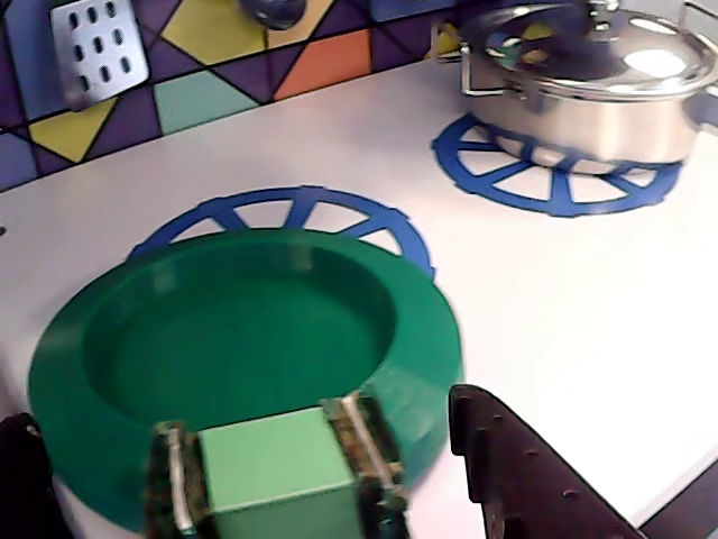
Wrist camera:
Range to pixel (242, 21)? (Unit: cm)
About 37.6 centimetres
